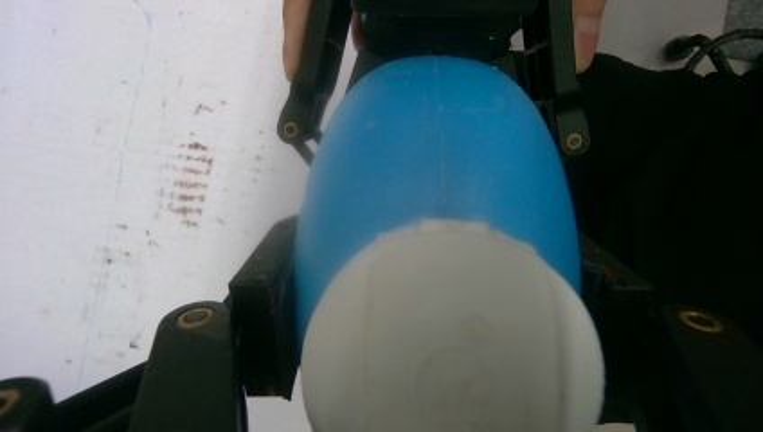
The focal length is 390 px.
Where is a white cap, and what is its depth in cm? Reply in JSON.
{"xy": [452, 341], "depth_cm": 5.0}
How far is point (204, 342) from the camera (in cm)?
6.1
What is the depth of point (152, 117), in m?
0.335
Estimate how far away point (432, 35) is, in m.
0.113
